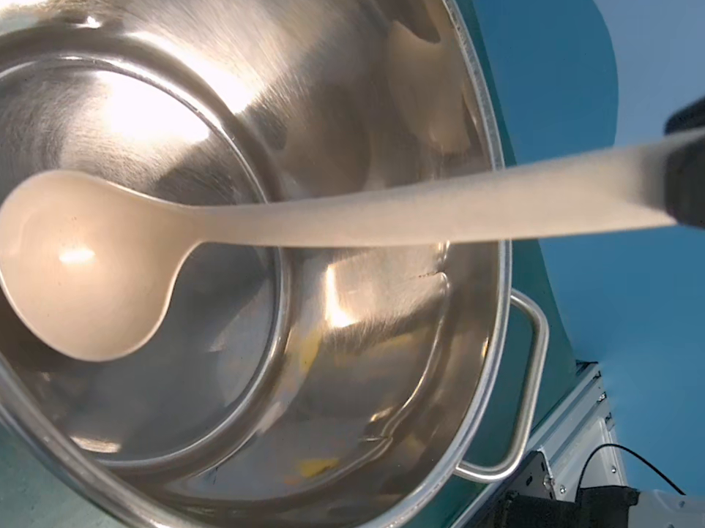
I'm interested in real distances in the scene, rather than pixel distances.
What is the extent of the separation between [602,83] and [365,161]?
17.81 inches

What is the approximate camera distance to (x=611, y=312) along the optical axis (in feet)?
2.390

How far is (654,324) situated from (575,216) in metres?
0.666

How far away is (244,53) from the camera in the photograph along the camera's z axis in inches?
11.82

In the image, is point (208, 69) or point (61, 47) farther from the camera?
point (208, 69)

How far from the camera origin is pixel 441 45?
0.871 ft

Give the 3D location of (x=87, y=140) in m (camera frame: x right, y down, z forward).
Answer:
(-0.157, -0.069, 0.271)

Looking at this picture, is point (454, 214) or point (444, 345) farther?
point (444, 345)

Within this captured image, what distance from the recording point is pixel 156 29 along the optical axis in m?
0.281

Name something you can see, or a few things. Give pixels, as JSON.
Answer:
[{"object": "spoon", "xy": [310, 224]}]

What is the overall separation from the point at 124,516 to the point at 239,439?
22.0 centimetres

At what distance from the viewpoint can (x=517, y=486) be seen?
555 mm

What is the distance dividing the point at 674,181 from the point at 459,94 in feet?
0.570

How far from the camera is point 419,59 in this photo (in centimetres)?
27.4

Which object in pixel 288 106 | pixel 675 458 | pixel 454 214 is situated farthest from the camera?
pixel 675 458

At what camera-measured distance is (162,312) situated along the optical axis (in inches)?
8.65

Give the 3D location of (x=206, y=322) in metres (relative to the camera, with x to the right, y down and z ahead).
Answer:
(-0.099, 0.037, 0.313)

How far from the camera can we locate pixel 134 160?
0.957 ft
